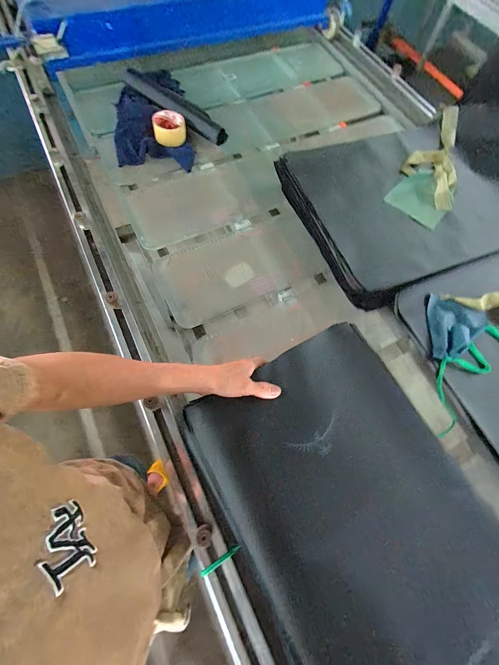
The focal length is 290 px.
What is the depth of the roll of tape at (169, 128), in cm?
80.6
